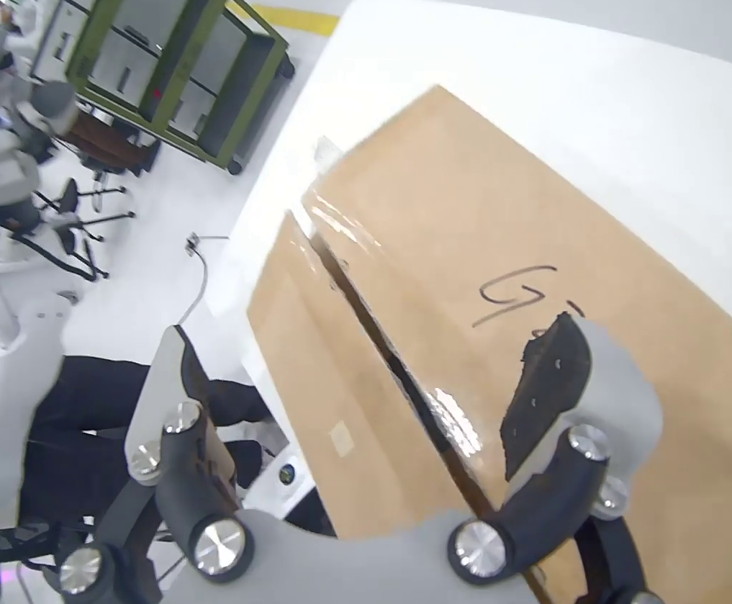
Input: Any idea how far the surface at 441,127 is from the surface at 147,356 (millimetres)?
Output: 2232mm
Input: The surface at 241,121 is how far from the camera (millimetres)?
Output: 1545mm
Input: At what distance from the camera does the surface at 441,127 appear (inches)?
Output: 8.3in
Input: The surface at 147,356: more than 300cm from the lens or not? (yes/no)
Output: no
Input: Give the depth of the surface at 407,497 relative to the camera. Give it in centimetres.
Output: 17.7cm
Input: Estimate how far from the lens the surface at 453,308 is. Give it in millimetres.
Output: 179mm
